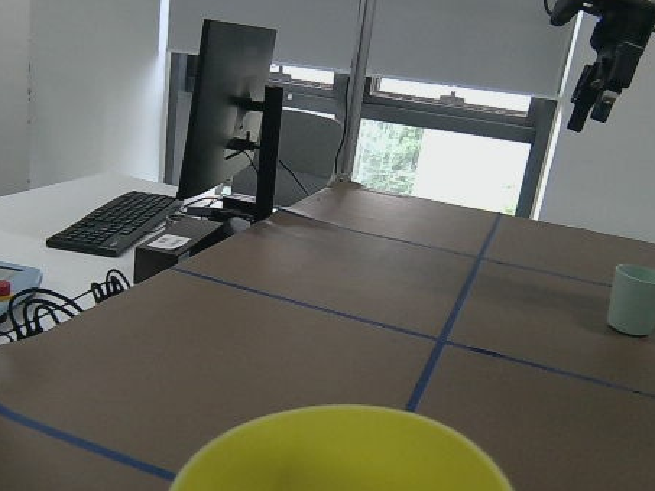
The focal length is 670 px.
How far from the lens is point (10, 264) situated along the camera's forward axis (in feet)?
3.53

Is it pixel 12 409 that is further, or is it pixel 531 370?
pixel 531 370

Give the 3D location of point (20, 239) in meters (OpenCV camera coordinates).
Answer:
(-0.592, -0.013, 1.268)

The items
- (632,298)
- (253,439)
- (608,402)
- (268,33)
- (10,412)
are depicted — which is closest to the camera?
(253,439)

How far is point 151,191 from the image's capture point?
1730mm

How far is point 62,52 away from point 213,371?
6.838ft

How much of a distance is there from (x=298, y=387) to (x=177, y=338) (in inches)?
6.34

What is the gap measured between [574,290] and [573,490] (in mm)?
558

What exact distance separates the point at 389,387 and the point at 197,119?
25.10 inches

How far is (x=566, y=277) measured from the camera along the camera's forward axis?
116.3 cm

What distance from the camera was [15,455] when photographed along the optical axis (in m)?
0.52

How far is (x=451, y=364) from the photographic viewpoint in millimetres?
790

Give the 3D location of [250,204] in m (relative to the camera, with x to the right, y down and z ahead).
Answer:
(-0.176, -0.095, 1.532)

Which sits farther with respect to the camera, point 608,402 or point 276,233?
point 276,233

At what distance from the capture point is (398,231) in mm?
1298

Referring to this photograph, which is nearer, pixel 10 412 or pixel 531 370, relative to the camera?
pixel 10 412

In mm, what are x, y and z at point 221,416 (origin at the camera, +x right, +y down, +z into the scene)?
(-98, 160, 619)

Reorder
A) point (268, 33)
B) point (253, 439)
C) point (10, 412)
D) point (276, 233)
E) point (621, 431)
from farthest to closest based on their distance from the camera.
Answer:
point (268, 33)
point (276, 233)
point (621, 431)
point (10, 412)
point (253, 439)

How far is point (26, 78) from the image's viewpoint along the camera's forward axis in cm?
228.3

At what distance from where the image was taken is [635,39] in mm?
929

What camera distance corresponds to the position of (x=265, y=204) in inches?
57.03

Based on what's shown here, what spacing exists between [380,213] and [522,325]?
532 mm

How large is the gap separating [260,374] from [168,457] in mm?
170
